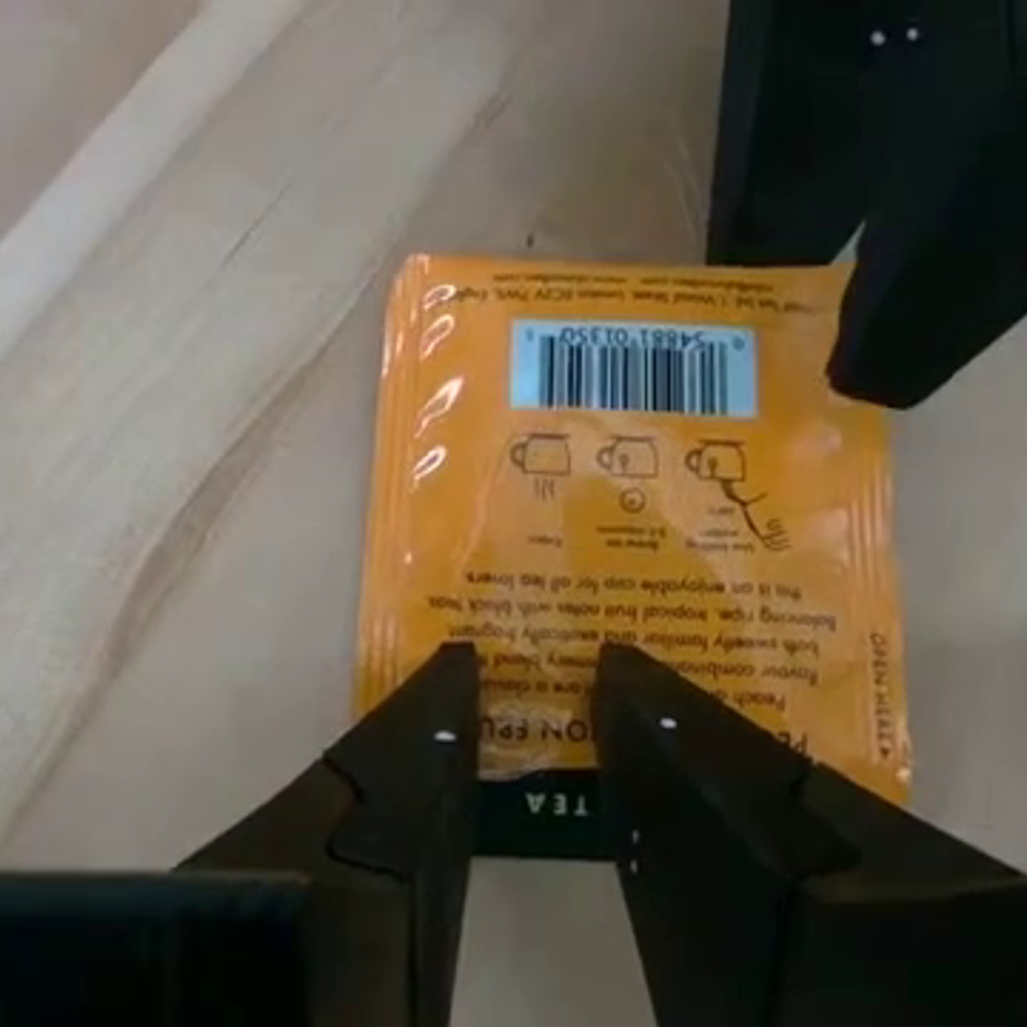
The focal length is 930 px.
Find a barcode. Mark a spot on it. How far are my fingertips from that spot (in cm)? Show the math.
Where the fingertips would meet: pixel (545, 688), depth ≈ 11.0 cm
Barcode: pixel (594, 366), depth ≈ 10.4 cm
Ahead = object depth - fingertip depth = 10.4 - 11.0 = -0.6 cm
Right of the fingertips ≈ 0.5 cm
Down from the fingertips ≈ -3.7 cm
Distance = √(ahead² + right² + down²) = √((-0.6)² + 0.5² + (-3.7)²) = 3.8 cm
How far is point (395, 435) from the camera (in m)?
0.10
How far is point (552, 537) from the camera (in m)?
0.10
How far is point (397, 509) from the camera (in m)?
0.10
